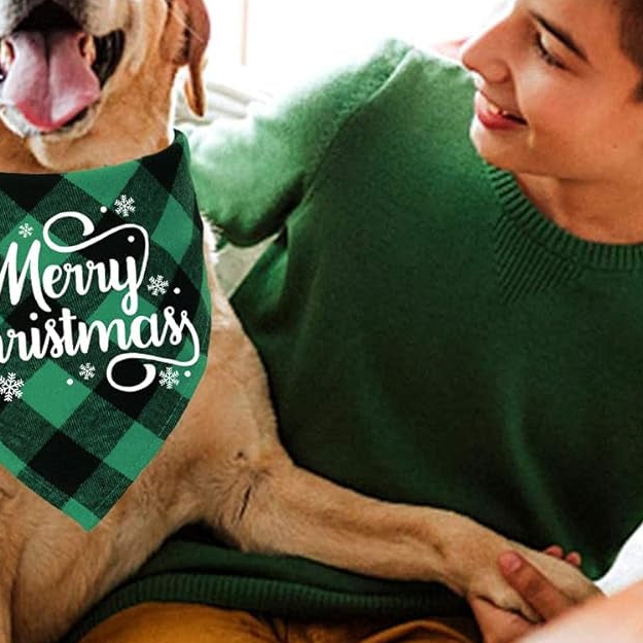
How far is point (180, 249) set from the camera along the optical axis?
1357 mm

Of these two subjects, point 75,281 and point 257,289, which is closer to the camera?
point 75,281

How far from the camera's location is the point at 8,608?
4.73 ft

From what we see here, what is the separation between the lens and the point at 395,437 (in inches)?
60.7

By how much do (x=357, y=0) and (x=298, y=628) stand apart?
1916 millimetres

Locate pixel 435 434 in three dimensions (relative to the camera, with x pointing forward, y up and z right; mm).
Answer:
(1545, -96, 98)

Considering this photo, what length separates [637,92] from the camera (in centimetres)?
142

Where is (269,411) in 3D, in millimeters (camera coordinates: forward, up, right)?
(1543, -77, -46)

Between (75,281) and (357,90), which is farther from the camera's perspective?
(357,90)

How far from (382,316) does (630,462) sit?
0.80ft

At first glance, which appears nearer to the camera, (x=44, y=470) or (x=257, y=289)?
(x=44, y=470)

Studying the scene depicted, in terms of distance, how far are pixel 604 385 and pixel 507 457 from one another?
0.34 ft

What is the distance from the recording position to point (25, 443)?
1337 mm

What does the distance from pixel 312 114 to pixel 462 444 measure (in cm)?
31

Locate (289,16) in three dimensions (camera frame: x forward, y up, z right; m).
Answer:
(3.15, 0.55, -0.06)

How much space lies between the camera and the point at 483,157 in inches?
59.0

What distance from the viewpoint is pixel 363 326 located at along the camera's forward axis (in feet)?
5.02

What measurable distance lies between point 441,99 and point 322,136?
0.39ft

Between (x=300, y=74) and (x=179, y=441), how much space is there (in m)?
0.36

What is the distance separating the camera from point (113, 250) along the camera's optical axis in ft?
4.35

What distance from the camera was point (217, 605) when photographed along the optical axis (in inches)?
58.9
